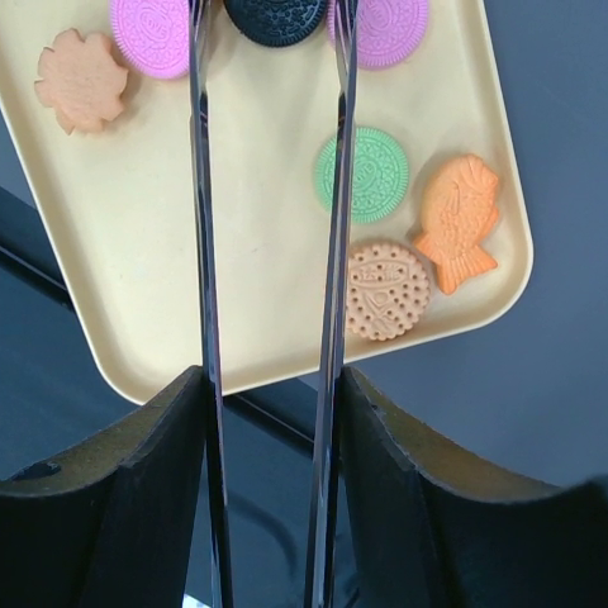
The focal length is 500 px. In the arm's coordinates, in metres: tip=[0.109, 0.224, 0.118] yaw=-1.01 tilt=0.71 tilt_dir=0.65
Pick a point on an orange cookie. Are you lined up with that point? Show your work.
Orange cookie: at (388, 279)
Going straight down, the gripper lands at: (289, 313)
Offset right in the picture ≈ 0.047 m
Offset up in the picture ≈ 0.020 m
Picture right, in the arm's axes = (cos(yaw), sin(yaw)) = (cos(-1.01), sin(-1.01)) = (0.532, -0.847)
Picture up, in the arm's axes = (-sin(yaw), cos(yaw)) = (0.847, 0.532)
Move = offset right × picture right + offset up × picture up = 0.047 × (0.532, -0.847) + 0.020 × (0.847, 0.532) = (0.042, -0.029) m
Target = tip + move = (0.109, 0.224) + (0.042, -0.029) = (0.151, 0.195) m
Length of the move = √(0.042² + (-0.029)²) = 0.051 m
Lined up (within 0.02 m)? 0.051 ≥ 0.02, so no
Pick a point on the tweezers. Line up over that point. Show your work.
Tweezers: at (348, 50)
Going straight down, the gripper lands at: (289, 313)
Offset right in the picture ≈ 0.025 m
Offset up in the picture ≈ 0.122 m
Picture right, in the arm's axes = (cos(yaw), sin(yaw)) = (cos(-1.01), sin(-1.01)) = (0.532, -0.847)
Picture up, in the arm's axes = (-sin(yaw), cos(yaw)) = (0.847, 0.532)
Move = offset right × picture right + offset up × picture up = 0.025 × (0.532, -0.847) + 0.122 × (0.847, 0.532) = (0.117, 0.044) m
Target = tip + move = (0.109, 0.224) + (0.117, 0.044) = (0.226, 0.268) m
Length of the move = √(0.117² + 0.044²) = 0.125 m
Lined up before moving (within 0.02 m)? 0.125 ≥ 0.02, so no
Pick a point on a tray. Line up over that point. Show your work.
Tray: at (112, 190)
Going straight down, the gripper lands at: (289, 313)
Offset right in the picture ≈ -0.089 m
Offset up in the picture ≈ 0.061 m
Picture right, in the arm's axes = (cos(yaw), sin(yaw)) = (cos(-1.01), sin(-1.01)) = (0.532, -0.847)
Picture up, in the arm's axes = (-sin(yaw), cos(yaw)) = (0.847, 0.532)
Move = offset right × picture right + offset up × picture up = -0.089 × (0.532, -0.847) + 0.061 × (0.847, 0.532) = (0.004, 0.108) m
Target = tip + move = (0.109, 0.224) + (0.004, 0.108) = (0.113, 0.332) m
Length of the move = √(0.004² + 0.108²) = 0.108 m
Lined up before moving (within 0.02 m)? 0.108 ≥ 0.02, so no
